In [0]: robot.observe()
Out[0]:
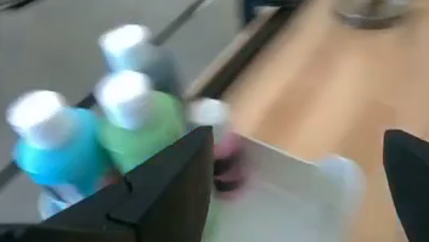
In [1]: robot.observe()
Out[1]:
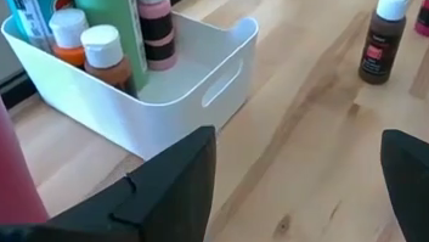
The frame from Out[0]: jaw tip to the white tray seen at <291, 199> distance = 24.5 cm
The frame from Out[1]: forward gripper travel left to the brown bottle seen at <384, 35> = 27.3 cm
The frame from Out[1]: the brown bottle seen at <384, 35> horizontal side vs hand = right
